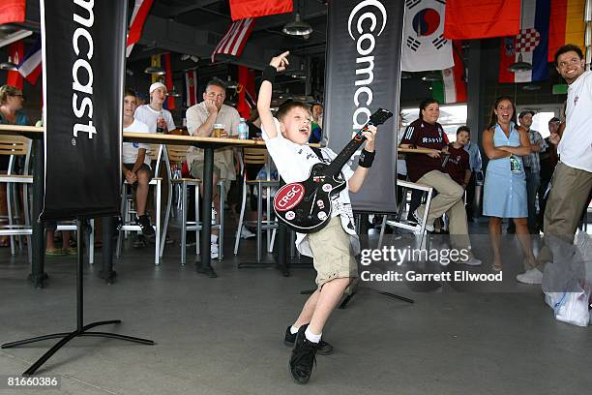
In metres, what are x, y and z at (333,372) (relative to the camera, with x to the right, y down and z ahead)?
(0.15, 0.70, 2.07)

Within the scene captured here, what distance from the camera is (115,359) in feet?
6.97

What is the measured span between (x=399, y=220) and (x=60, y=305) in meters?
2.98

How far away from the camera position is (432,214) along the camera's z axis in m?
4.46

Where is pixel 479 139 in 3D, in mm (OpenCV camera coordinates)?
(4128, -1296, 11719)

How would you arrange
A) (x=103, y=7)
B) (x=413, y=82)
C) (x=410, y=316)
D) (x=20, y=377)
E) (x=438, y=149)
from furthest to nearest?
1. (x=413, y=82)
2. (x=438, y=149)
3. (x=410, y=316)
4. (x=103, y=7)
5. (x=20, y=377)

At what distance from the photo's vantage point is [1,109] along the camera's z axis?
16.6 ft

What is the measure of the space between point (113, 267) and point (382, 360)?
8.79 feet

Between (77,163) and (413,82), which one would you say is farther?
(413,82)

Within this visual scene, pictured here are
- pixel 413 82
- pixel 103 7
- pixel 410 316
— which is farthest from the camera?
pixel 413 82

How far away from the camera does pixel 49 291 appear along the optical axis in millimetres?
3279

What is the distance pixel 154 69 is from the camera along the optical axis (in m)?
11.0

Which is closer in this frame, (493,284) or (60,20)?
(60,20)

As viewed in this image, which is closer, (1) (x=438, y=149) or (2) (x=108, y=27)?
(2) (x=108, y=27)

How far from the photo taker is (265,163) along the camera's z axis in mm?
5621

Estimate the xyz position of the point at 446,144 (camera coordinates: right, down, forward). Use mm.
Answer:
(1386, -486, 4797)

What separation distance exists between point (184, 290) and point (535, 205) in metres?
5.69

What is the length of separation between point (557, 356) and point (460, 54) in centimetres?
1014

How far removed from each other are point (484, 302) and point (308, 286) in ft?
3.82

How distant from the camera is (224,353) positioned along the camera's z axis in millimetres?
2221

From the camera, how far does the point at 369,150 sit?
220 cm

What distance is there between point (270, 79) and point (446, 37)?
504 centimetres

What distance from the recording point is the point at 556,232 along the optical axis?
3.36 meters
